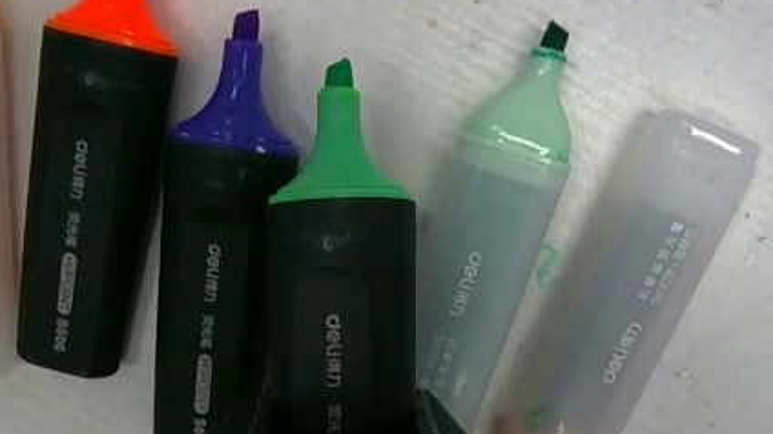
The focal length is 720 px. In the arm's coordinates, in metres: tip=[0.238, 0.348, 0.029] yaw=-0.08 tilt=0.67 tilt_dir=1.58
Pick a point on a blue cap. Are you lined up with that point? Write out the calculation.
Blue cap: pixel (236, 121)
Spot straight below the gripper: (343, 378)
Gap right in the image ≈ -0.021 m
Gap up in the image ≈ 0.052 m
Image right, in the arm's axes = (cos(yaw), sin(yaw)) = (cos(-0.08), sin(-0.08)) = (0.997, -0.080)
Image up, in the arm's axes = (-sin(yaw), cos(yaw)) = (0.080, 0.997)
Move = gap right × image right + gap up × image up = -0.021 × (0.997, -0.080) + 0.052 × (0.080, 0.997) = (-0.017, 0.054) m
Target = tip + move = (0.238, 0.348) + (-0.017, 0.054) = (0.221, 0.402) m
Distance to move = √((-0.017)² + 0.054²) = 0.057 m
Lined up (within 0.02 m)? 0.057 ≥ 0.02, so no
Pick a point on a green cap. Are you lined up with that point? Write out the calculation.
Green cap: pixel (341, 170)
Spot straight below the gripper: (343, 378)
Gap right in the image ≈ 0.002 m
Gap up in the image ≈ 0.044 m
Image right, in the arm's axes = (cos(yaw), sin(yaw)) = (cos(-0.08), sin(-0.08)) = (0.997, -0.080)
Image up, in the arm's axes = (-sin(yaw), cos(yaw)) = (0.080, 0.997)
Move = gap right × image right + gap up × image up = 0.002 × (0.997, -0.080) + 0.044 × (0.080, 0.997) = (0.006, 0.044) m
Target = tip + move = (0.238, 0.348) + (0.006, 0.044) = (0.244, 0.392) m
Distance to move = √(0.006² + 0.044²) = 0.044 m
Lined up (within 0.02 m)? 0.044 ≥ 0.02, so no
